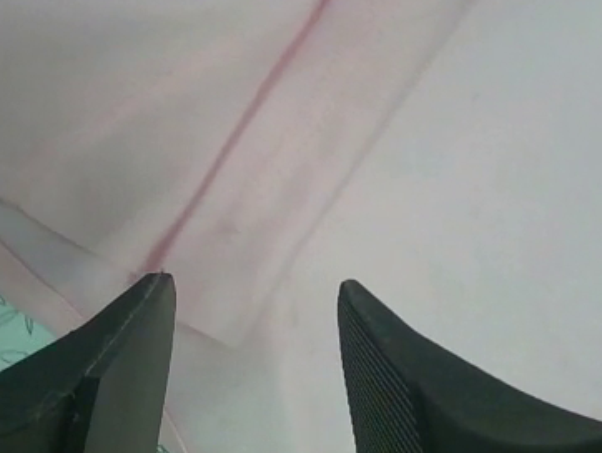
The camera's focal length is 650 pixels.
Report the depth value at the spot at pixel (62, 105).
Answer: 188 millimetres
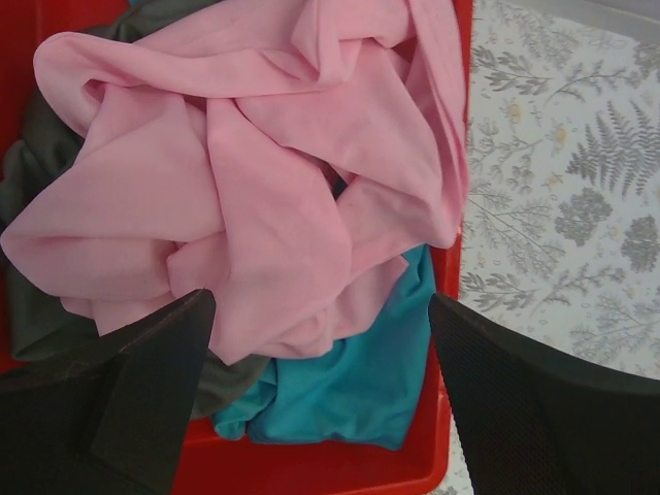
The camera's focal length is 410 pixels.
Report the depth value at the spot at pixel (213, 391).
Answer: 277 millimetres
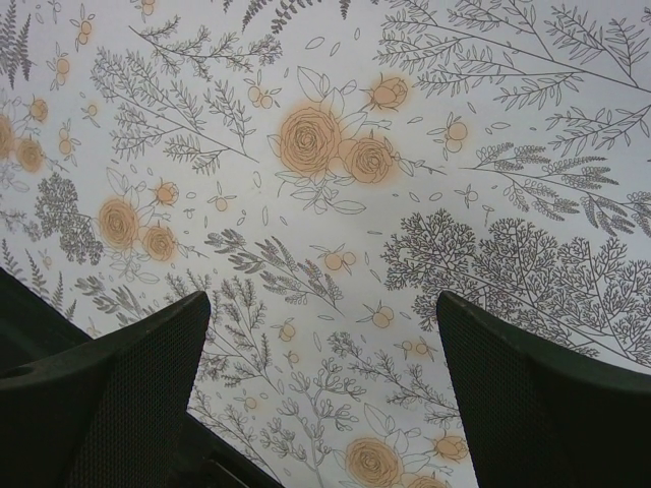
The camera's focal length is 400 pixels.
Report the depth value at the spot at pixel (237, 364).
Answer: 296 millimetres
